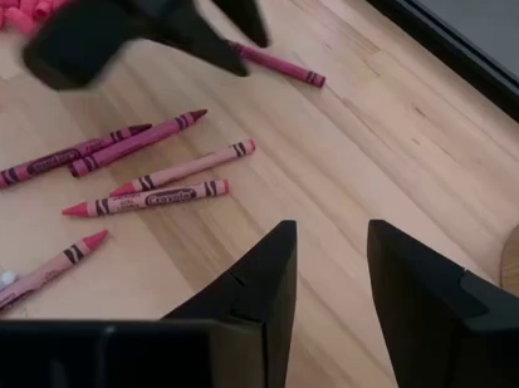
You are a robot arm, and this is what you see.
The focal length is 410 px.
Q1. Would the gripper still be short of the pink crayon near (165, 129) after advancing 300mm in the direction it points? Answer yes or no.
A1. No

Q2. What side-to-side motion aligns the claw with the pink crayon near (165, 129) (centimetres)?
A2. Left 9.6cm

